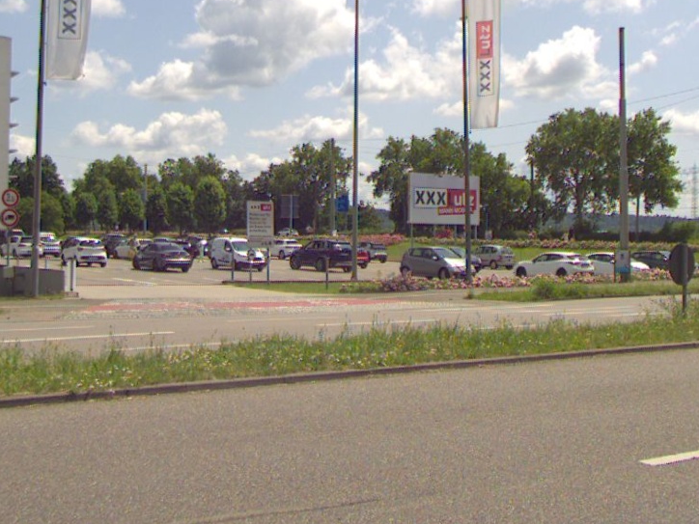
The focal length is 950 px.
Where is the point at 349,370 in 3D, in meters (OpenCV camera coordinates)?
(-0.02, 0.99, 9.11)

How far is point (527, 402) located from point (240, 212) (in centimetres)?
2830

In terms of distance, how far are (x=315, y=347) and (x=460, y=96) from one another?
26.8 metres

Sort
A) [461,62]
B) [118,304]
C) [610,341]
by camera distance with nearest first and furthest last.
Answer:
[610,341]
[118,304]
[461,62]

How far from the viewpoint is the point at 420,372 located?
915 cm

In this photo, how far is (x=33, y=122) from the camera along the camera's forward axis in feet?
83.8

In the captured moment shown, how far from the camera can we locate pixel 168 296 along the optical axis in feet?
82.4

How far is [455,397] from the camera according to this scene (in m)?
8.03

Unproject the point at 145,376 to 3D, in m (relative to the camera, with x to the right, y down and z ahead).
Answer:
(-1.74, 0.93, 7.98)

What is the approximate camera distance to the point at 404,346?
391 inches

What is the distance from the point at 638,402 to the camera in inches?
313

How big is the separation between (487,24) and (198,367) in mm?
28700

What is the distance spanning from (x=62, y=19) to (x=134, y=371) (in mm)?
20190

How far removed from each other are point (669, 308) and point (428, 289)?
16201mm

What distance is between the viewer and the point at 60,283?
89.2ft

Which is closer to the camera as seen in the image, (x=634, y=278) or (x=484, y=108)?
(x=634, y=278)

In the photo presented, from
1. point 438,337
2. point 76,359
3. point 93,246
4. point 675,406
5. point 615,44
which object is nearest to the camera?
point 675,406

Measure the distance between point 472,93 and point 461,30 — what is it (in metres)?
2.24

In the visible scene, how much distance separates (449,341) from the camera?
10423 mm

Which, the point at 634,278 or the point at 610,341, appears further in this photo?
the point at 634,278

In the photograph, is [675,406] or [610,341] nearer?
[675,406]

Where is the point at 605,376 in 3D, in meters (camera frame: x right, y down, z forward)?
(2.41, 1.04, 9.32)

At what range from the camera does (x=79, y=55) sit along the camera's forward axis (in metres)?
26.3
